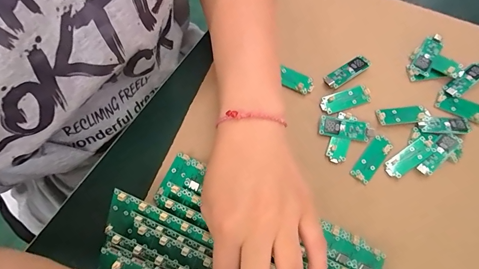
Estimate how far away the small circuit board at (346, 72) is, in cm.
30.8
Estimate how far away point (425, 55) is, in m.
0.31
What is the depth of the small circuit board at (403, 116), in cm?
29.8
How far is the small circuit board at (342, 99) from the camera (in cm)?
30.1
